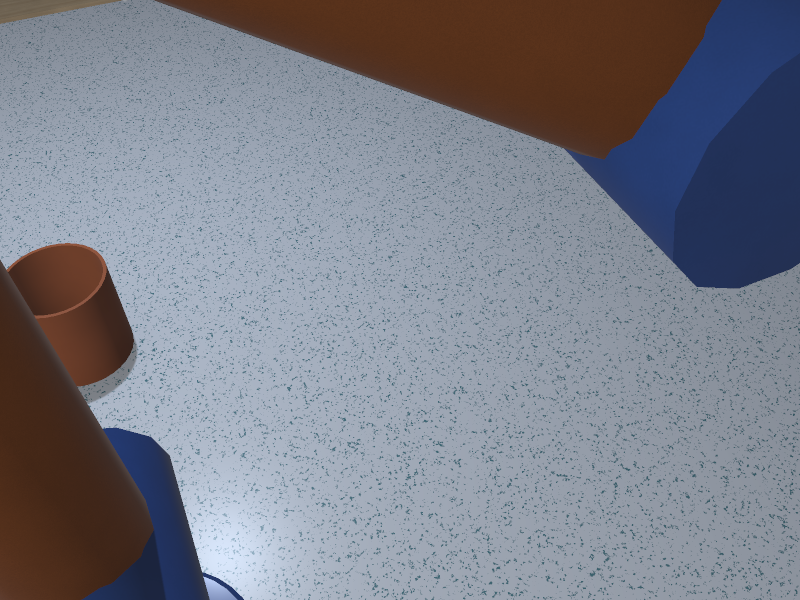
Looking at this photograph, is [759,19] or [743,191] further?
[743,191]

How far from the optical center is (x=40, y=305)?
75.2cm

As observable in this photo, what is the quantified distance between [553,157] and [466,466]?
0.434m

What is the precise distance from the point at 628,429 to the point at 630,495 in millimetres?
64

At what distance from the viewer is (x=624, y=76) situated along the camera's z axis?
230mm

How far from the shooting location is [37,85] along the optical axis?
1.076 metres

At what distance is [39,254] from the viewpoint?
0.723 metres

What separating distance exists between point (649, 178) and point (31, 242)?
776mm

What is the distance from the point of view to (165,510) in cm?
42.6

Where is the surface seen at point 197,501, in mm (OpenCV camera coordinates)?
(-163, 162, 652)

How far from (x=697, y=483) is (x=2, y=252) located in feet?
2.353

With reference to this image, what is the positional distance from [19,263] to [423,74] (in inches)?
23.52

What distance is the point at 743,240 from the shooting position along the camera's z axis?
268 mm

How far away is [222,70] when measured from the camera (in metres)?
1.095

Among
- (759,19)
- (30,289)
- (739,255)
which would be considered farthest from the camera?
(30,289)

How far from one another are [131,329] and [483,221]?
37.9 cm

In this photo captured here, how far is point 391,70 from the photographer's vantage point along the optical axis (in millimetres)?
222

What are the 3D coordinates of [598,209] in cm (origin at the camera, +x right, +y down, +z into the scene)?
(21.7, -9.9, 88.8)

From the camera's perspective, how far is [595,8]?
0.705 feet

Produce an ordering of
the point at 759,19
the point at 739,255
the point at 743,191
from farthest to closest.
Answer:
1. the point at 739,255
2. the point at 743,191
3. the point at 759,19

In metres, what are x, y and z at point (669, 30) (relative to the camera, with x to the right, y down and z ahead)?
(0.076, -0.076, 0.227)

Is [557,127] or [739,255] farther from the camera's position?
[739,255]

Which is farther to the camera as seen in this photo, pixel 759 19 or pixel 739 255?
pixel 739 255
